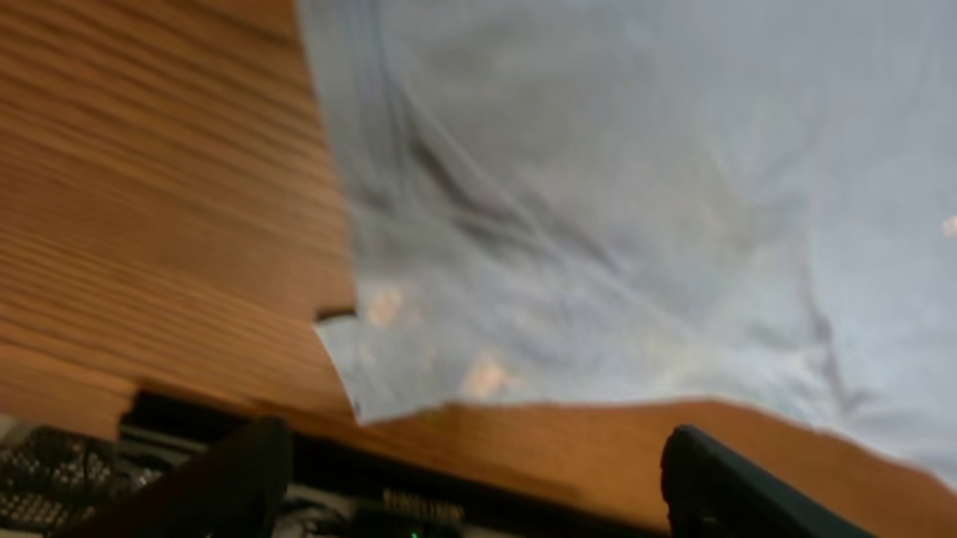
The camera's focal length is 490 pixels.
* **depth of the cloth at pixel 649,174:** 160 mm
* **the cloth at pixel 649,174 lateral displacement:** right 57 mm
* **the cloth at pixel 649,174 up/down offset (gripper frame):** up 30 mm
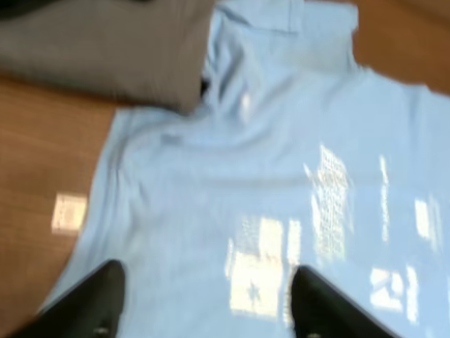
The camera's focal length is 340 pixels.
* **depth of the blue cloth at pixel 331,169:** 370 mm
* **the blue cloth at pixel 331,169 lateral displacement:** right 134 mm
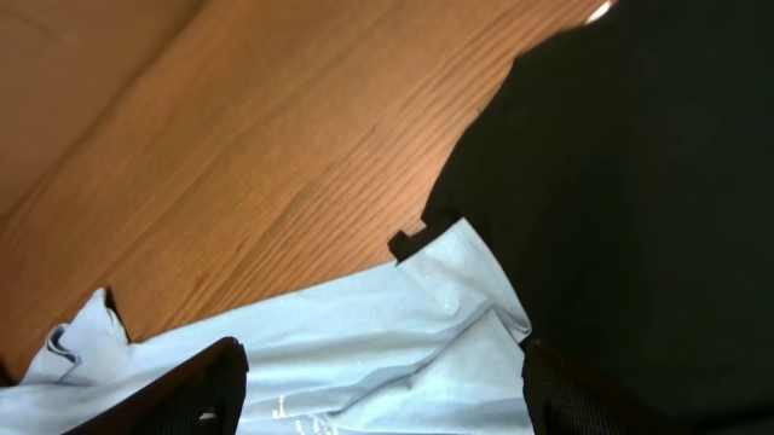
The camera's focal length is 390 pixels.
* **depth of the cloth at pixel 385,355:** 400 mm
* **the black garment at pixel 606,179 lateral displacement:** right 198 mm
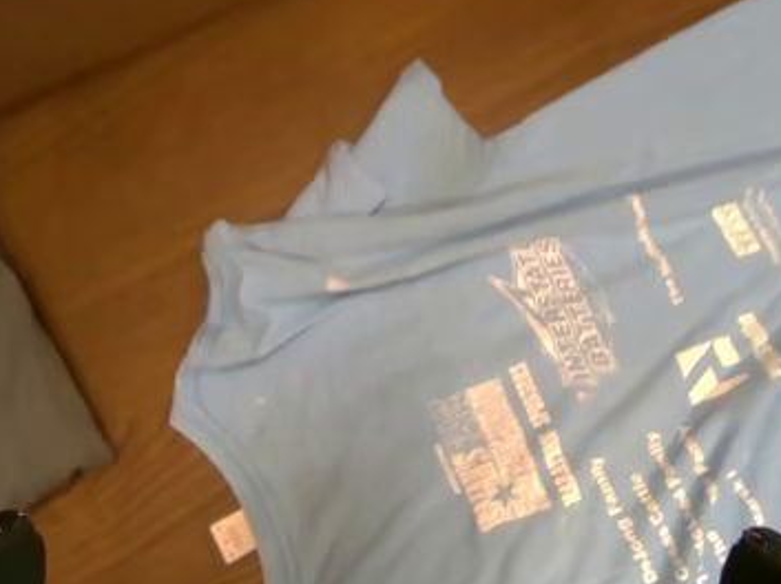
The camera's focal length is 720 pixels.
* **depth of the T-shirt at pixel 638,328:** 486 mm
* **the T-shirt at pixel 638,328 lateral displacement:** right 169 mm
